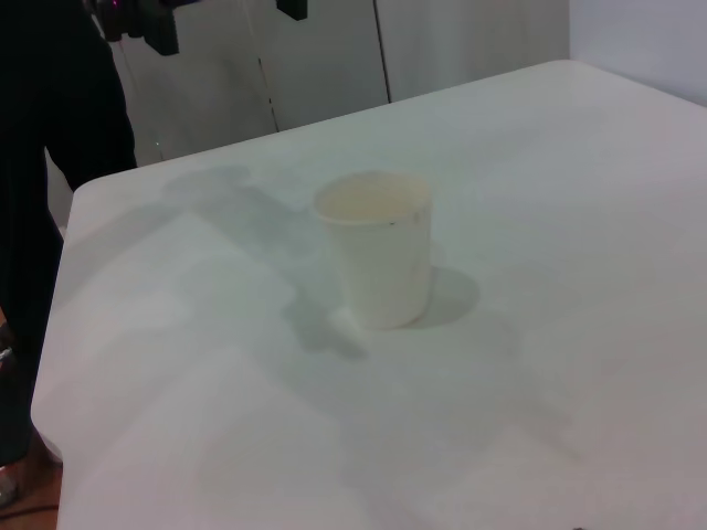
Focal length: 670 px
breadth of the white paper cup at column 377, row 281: 59 mm
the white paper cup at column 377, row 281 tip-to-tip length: 101 mm
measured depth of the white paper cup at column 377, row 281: 401 mm
